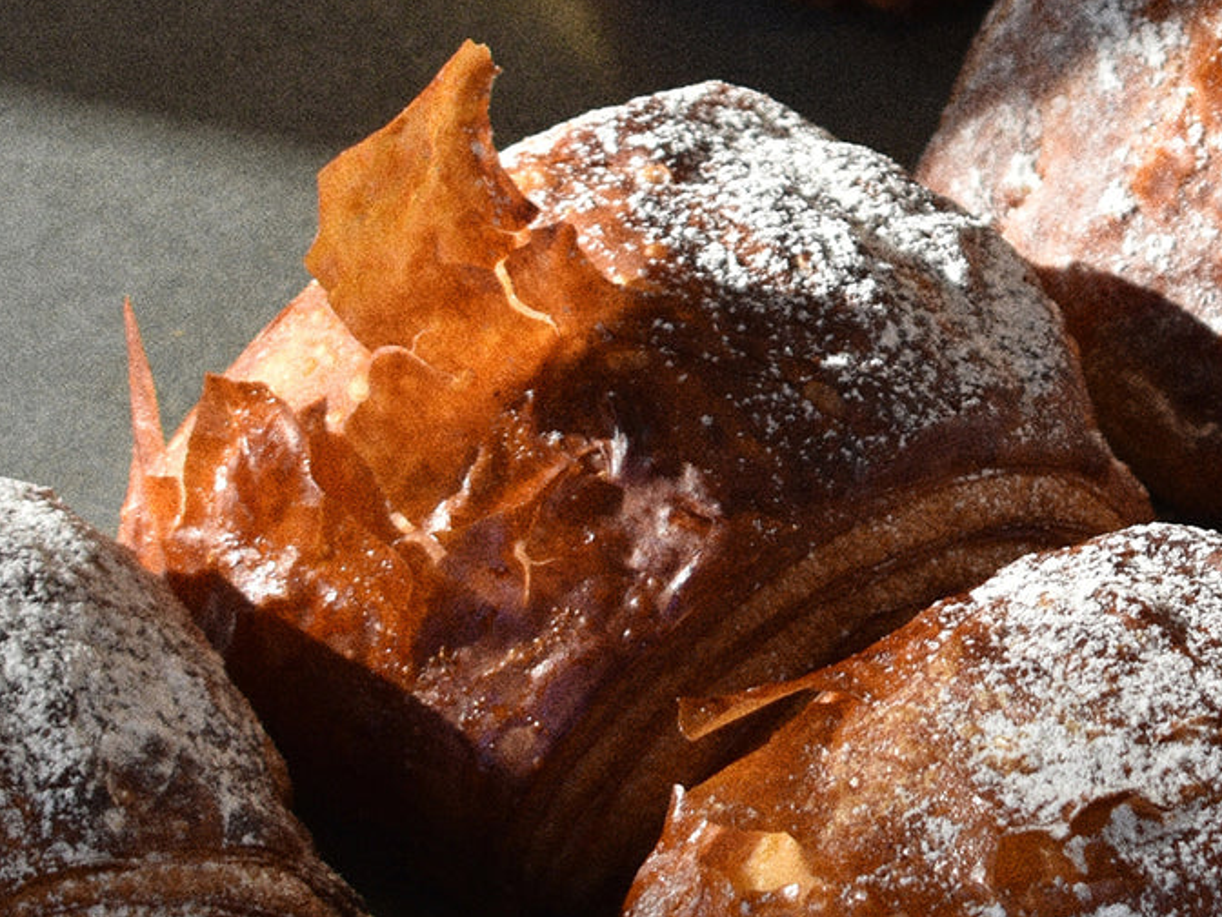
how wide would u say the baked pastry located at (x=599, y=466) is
I'd say 0.088 m.
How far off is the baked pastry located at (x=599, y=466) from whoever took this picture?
Maybe 0.362 m.
